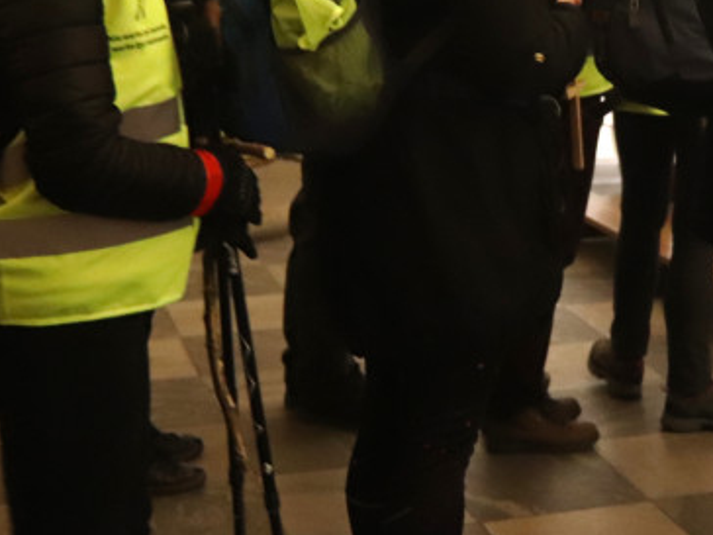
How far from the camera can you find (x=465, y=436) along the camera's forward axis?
255 centimetres

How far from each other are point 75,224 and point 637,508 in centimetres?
188

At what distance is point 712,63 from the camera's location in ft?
8.07

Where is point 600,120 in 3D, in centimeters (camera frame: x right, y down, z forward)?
(59, -36, 406)

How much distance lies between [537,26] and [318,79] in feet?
1.01

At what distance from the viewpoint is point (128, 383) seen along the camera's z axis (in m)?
2.14

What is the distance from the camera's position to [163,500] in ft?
12.3

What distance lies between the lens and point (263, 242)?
6.36m

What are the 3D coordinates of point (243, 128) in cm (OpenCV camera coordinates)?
(-15, -19, 236)

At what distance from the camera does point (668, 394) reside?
4132mm

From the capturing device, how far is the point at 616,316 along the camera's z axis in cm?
429

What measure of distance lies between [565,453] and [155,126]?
2056 millimetres

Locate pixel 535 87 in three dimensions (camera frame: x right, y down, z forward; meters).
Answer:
(0.25, -0.25, 2.33)

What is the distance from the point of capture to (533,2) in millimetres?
2284

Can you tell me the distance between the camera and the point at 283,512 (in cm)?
373

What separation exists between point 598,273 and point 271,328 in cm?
121
